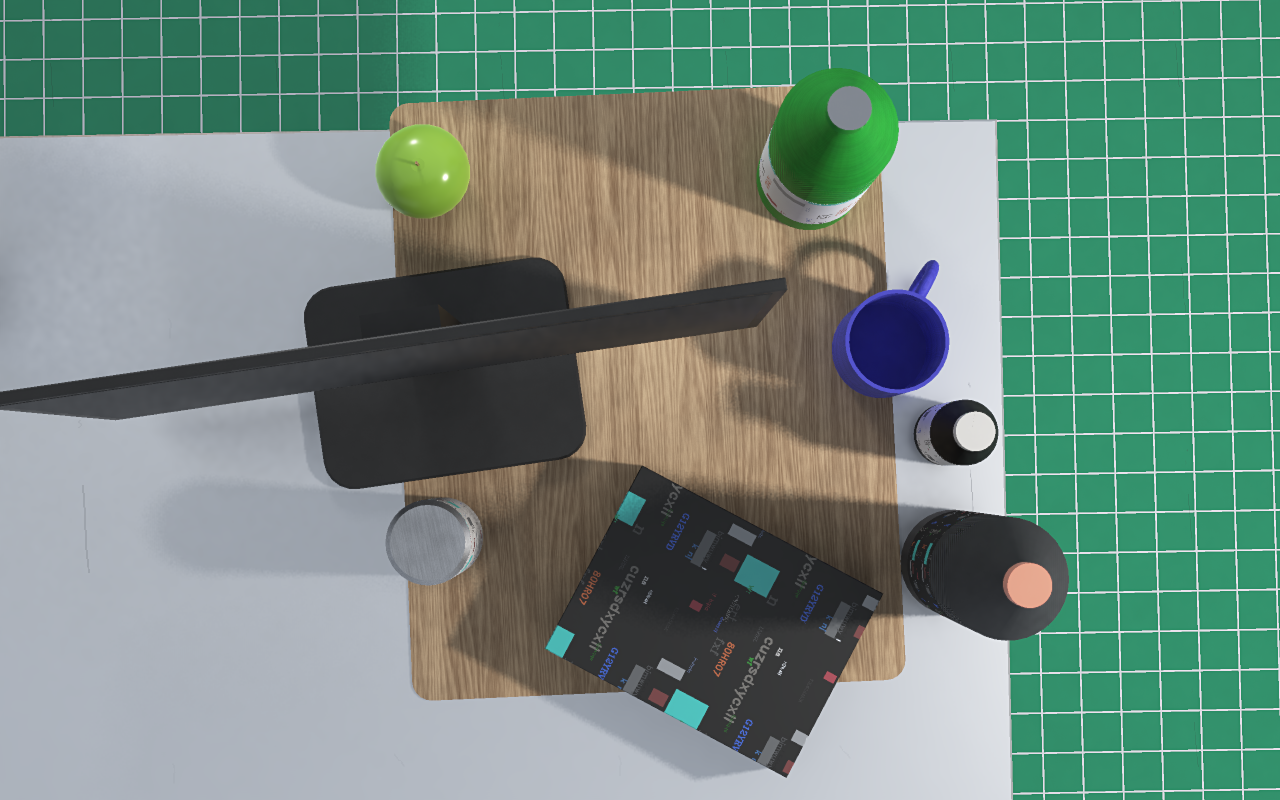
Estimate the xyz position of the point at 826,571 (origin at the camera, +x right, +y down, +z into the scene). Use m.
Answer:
(0.149, 0.137, 1.527)

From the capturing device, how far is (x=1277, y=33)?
2.34 m

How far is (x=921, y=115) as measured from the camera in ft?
7.68

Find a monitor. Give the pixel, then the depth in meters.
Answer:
(429, 406), 1.581 meters

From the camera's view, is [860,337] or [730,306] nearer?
[730,306]

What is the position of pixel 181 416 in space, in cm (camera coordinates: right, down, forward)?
(-38.3, 1.4, 159.2)

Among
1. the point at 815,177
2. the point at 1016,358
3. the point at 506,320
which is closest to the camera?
the point at 506,320

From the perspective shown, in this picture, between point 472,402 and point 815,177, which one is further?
point 472,402

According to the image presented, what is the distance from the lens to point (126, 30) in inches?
92.24

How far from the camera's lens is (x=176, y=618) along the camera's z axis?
1.59 metres

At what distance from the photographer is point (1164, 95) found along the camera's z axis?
234.1 cm

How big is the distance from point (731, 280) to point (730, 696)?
34.5cm

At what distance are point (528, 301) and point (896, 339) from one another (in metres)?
0.31

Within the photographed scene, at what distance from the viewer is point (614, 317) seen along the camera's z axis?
121.0 centimetres

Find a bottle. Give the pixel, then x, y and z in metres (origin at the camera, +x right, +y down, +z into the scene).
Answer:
(826, 147), at (0.130, -0.176, 1.326)

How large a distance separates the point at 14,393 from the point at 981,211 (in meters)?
0.81

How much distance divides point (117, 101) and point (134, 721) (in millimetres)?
1011

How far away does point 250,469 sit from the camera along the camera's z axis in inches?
62.63

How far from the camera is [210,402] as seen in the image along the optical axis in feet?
4.78
